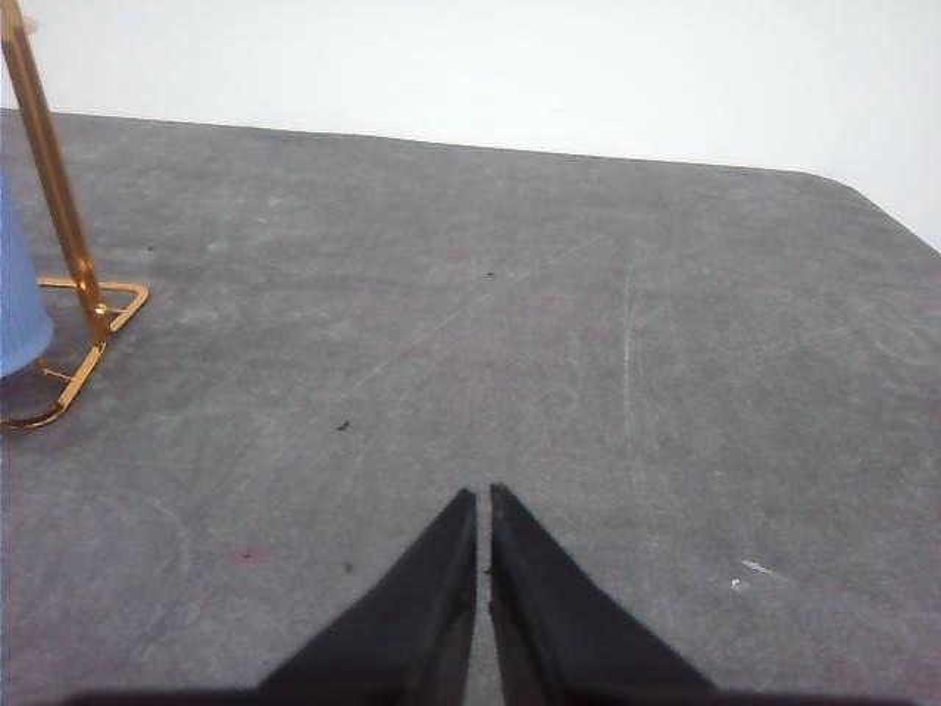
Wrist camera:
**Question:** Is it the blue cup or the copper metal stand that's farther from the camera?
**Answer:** The copper metal stand, it's more distant.

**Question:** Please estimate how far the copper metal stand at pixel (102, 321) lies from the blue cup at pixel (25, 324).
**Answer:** The distance is about 0.076 m.

